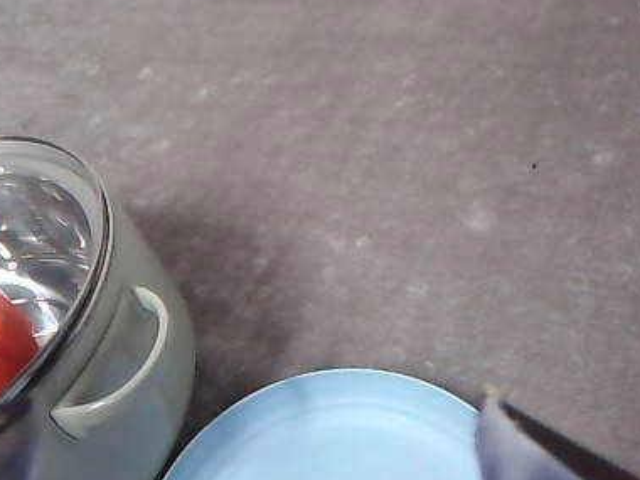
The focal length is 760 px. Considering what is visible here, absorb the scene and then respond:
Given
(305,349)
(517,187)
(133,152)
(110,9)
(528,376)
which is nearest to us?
(528,376)

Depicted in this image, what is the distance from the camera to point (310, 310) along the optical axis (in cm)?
47.4

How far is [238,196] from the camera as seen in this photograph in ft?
1.839

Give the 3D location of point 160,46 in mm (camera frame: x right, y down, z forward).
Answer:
(-153, -187, 728)

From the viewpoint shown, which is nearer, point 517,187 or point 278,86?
point 517,187

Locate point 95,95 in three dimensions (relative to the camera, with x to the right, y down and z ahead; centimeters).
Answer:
(-20.9, -13.5, 69.8)

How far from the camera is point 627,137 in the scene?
0.508 metres

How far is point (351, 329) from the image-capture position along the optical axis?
0.459 m

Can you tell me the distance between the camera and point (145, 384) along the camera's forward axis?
0.322 meters

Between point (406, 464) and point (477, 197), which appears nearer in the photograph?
point (406, 464)

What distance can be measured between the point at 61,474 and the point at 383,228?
0.855ft

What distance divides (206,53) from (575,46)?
12.43 inches

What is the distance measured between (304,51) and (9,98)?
300mm

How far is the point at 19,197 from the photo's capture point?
1.471 ft

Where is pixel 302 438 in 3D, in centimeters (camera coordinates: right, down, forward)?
(-1.0, 10.9, 41.3)

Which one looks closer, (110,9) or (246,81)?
(246,81)

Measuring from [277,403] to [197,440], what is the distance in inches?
1.87

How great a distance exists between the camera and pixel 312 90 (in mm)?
624

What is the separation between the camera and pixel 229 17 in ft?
2.403

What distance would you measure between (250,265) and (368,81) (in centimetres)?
19.5

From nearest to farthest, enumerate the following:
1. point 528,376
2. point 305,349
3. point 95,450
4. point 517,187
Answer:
point 95,450, point 528,376, point 305,349, point 517,187

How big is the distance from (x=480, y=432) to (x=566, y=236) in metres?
0.357

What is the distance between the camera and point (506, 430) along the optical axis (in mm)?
118
